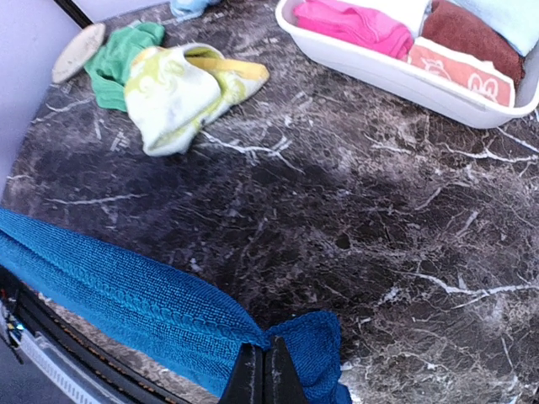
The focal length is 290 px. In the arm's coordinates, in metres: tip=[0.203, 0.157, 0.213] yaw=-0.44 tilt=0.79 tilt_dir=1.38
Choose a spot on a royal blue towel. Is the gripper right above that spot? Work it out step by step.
Royal blue towel: pixel (150, 306)
Where the gripper would land: (312, 310)
Gap right in the picture ≈ -0.047 m
Gap up in the picture ≈ 0.013 m
Picture right, in the arm's axes = (cos(yaw), sin(yaw)) = (cos(-0.44), sin(-0.44)) = (0.905, -0.426)
Picture up, in the arm's axes = (-sin(yaw), cos(yaw)) = (0.426, 0.905)
Move = gap right × picture right + gap up × picture up = -0.047 × (0.905, -0.426) + 0.013 × (0.426, 0.905) = (-0.037, 0.032) m
Target = tip + move = (0.203, 0.157) + (-0.037, 0.032) = (0.166, 0.189) m
Distance to move = √((-0.037)² + 0.032²) = 0.049 m
Lined up (within 0.02 m)? 0.049 ≥ 0.02, so no
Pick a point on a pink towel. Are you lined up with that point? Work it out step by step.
Pink towel: pixel (364, 27)
Where the gripper would land: (312, 310)
Gap right in the picture ≈ 0.096 m
Gap up in the picture ≈ 0.318 m
Picture right, in the arm's axes = (cos(yaw), sin(yaw)) = (cos(-0.44), sin(-0.44)) = (0.905, -0.426)
Picture up, in the arm's axes = (-sin(yaw), cos(yaw)) = (0.426, 0.905)
Move = gap right × picture right + gap up × picture up = 0.096 × (0.905, -0.426) + 0.318 × (0.426, 0.905) = (0.222, 0.247) m
Target = tip + move = (0.203, 0.157) + (0.222, 0.247) = (0.425, 0.404) m
Distance to move = √(0.222² + 0.247²) = 0.332 m
Lined up (within 0.02 m)? 0.332 ≥ 0.02, so no
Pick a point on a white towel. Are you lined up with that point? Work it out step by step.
White towel: pixel (408, 12)
Where the gripper would land: (312, 310)
Gap right in the picture ≈ 0.166 m
Gap up in the picture ≈ 0.348 m
Picture right, in the arm's axes = (cos(yaw), sin(yaw)) = (cos(-0.44), sin(-0.44)) = (0.905, -0.426)
Picture up, in the arm's axes = (-sin(yaw), cos(yaw)) = (0.426, 0.905)
Move = gap right × picture right + gap up × picture up = 0.166 × (0.905, -0.426) + 0.348 × (0.426, 0.905) = (0.298, 0.244) m
Target = tip + move = (0.203, 0.157) + (0.298, 0.244) = (0.501, 0.401) m
Distance to move = √(0.298² + 0.244²) = 0.385 m
Lined up (within 0.02 m)? 0.385 ≥ 0.02, so no
